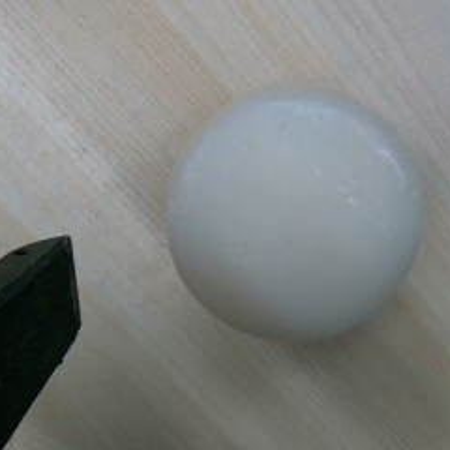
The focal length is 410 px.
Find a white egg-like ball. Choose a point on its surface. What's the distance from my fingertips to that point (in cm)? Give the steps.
Where the fingertips would meet: pixel (271, 248), depth ≈ 11.2 cm
White egg-like ball: pixel (297, 192), depth ≈ 9.5 cm
Forward = object depth − fingertip depth = 9.5 − 11.2 = -1.7 cm
Right of the fingertips ≈ 0.5 cm
Down from the fingertips ≈ -1.4 cm
Straight-line distance = √(forward² + right² + down²) = √((-1.7)² + 0.5² + (-1.4)²) = 2.3 cm
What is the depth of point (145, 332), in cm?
14.6
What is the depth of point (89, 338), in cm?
14.7
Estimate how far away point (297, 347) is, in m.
0.14
